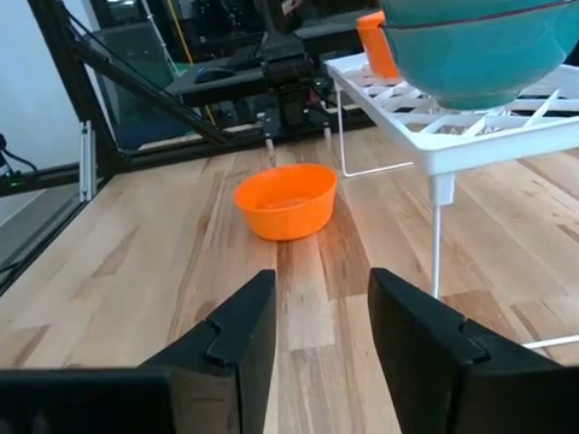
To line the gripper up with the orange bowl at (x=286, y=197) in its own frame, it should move 1.4 centimeters to the left and 9.6 centimeters down.
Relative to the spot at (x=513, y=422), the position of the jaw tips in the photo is higher.
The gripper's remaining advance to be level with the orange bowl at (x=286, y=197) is 38.5 centimeters.
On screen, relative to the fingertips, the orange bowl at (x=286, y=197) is higher.
